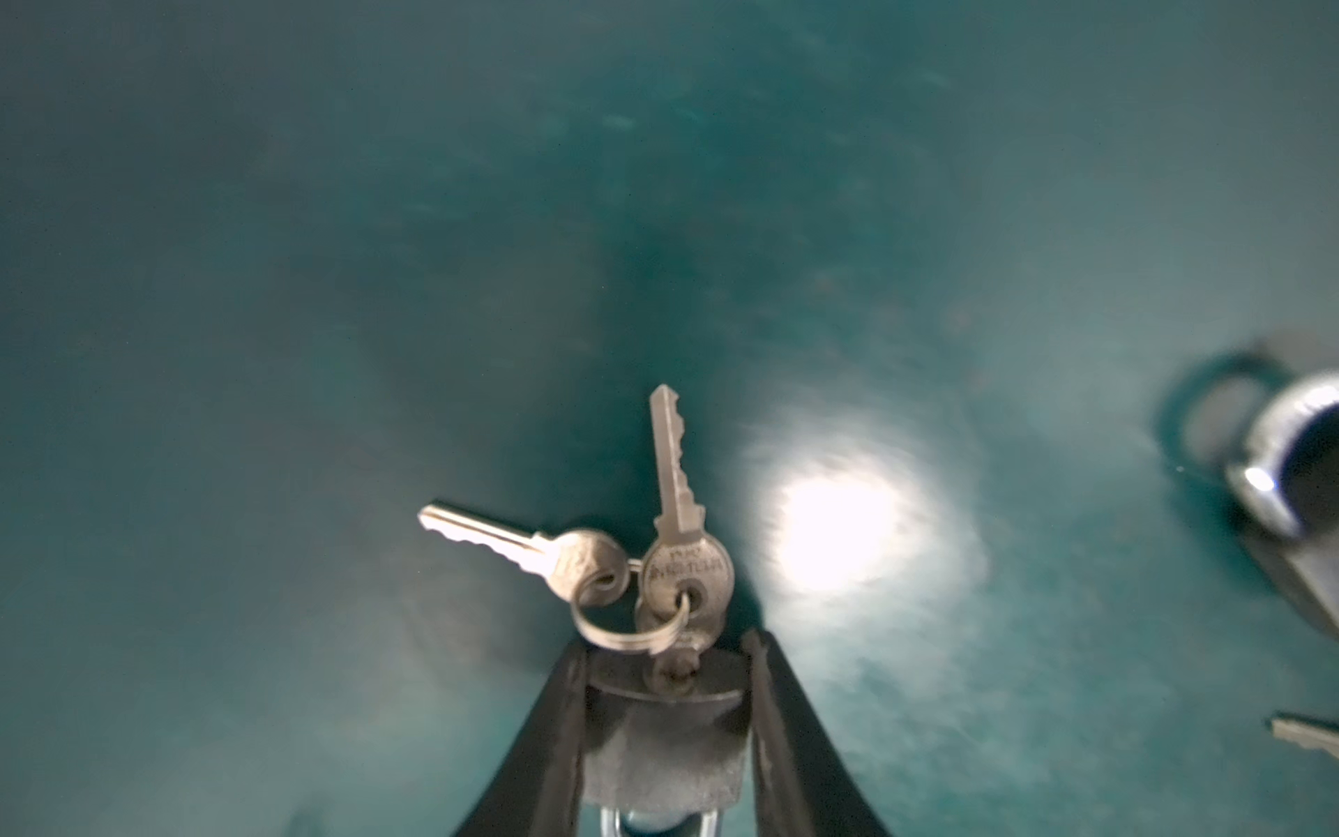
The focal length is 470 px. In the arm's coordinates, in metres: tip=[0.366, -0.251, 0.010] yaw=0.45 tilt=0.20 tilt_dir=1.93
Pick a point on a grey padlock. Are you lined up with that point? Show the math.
Grey padlock: at (667, 745)
Where the gripper would land: (656, 673)
Gap right in the picture ≈ 0.002 m
Gap up in the picture ≈ -0.001 m
Picture right, in the arm's axes = (cos(yaw), sin(yaw)) = (cos(0.45), sin(0.45)) = (0.900, 0.435)
Picture up, in the arm's axes = (-sin(yaw), cos(yaw)) = (-0.435, 0.900)
Move = gap right × picture right + gap up × picture up = 0.002 × (0.900, 0.435) + (-0.001) × (-0.435, 0.900) = (0.002, 0.000) m
Goal = tip + move = (0.366, -0.251) + (0.002, 0.000) = (0.368, -0.251) m
Length of the move = √(0.002² + 0.000²) = 0.002 m
Lined up (within 0.02 m)? 0.002 < 0.02, so yes
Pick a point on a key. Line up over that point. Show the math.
Key: at (574, 556)
Where the gripper would land: (656, 673)
Gap right in the picture ≈ -0.016 m
Gap up in the picture ≈ 0.023 m
Picture right, in the arm's axes = (cos(yaw), sin(yaw)) = (cos(0.45), sin(0.45)) = (0.900, 0.435)
Picture up, in the arm's axes = (-sin(yaw), cos(yaw)) = (-0.435, 0.900)
Move = gap right × picture right + gap up × picture up = -0.016 × (0.900, 0.435) + 0.023 × (-0.435, 0.900) = (-0.024, 0.014) m
Goal = tip + move = (0.366, -0.251) + (-0.024, 0.014) = (0.342, -0.237) m
Length of the move = √((-0.024)² + 0.014²) = 0.028 m
Lined up before the move (within 0.02 m)? 0.028 ≥ 0.02, so no
